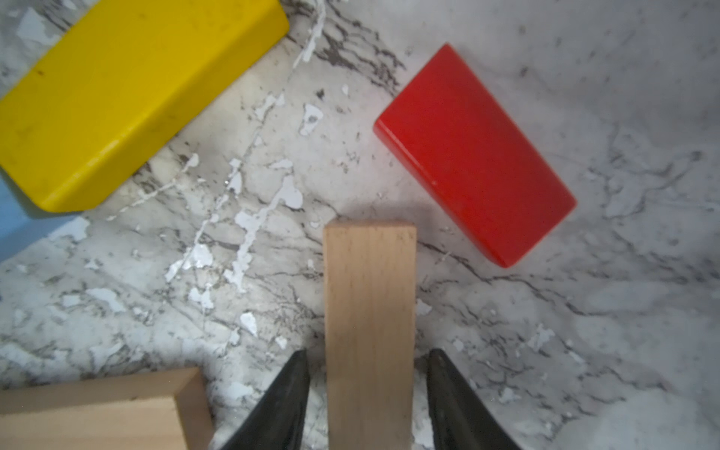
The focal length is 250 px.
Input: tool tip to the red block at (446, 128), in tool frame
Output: 0.9 inches right, 3.1 inches up, 0.5 inches forward
